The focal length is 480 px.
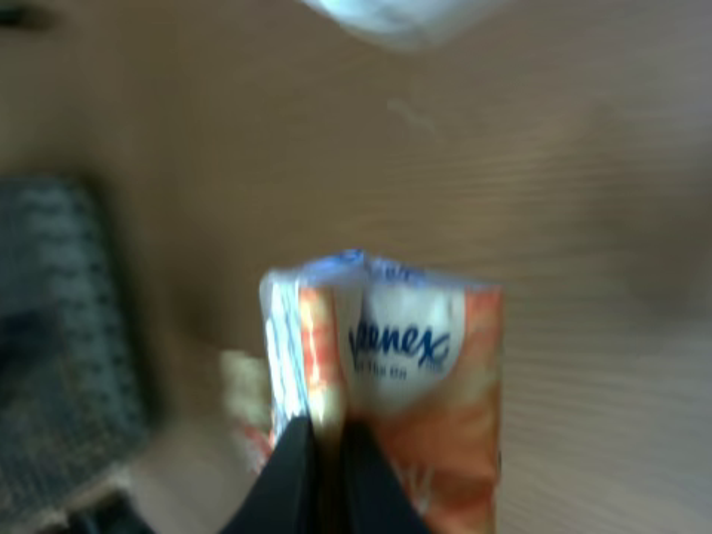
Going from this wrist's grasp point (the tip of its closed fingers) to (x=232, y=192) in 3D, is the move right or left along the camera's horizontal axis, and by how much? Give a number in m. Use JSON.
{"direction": "left", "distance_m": 0.089}

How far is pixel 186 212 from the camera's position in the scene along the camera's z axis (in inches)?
16.13

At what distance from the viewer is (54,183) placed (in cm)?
50.7

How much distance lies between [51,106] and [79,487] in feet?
1.482

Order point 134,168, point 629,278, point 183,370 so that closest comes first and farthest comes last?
point 629,278 < point 134,168 < point 183,370

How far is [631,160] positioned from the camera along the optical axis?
17.8 centimetres

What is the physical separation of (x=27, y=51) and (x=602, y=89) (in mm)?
684

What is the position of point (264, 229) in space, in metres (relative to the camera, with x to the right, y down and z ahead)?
(-0.065, -0.027, 0.340)

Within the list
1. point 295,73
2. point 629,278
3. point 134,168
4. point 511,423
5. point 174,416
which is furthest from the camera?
point 174,416

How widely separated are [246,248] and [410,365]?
0.937 feet

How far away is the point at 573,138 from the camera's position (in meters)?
0.190

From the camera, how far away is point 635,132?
0.175 m

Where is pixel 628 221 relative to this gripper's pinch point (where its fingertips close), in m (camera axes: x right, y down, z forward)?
(0.106, -0.052, 0.089)

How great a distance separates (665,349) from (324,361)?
0.160 m

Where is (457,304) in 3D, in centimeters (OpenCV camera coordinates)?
(2.0, 0.7, 9.4)

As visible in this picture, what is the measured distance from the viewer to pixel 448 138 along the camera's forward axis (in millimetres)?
225

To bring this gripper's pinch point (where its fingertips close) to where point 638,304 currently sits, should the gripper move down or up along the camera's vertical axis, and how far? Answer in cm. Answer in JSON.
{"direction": "up", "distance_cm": 2.0}

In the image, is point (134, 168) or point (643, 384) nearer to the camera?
point (643, 384)

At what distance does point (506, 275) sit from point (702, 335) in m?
0.075

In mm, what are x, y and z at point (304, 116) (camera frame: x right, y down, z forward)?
(-31, -89, 284)

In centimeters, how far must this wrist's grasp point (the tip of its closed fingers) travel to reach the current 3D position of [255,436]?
36.0

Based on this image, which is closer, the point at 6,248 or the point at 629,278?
the point at 629,278

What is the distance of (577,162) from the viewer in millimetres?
191

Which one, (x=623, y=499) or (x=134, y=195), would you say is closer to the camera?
(x=623, y=499)

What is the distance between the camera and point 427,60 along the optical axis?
0.729 ft

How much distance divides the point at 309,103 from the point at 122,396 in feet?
1.453

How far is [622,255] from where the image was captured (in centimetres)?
18.9
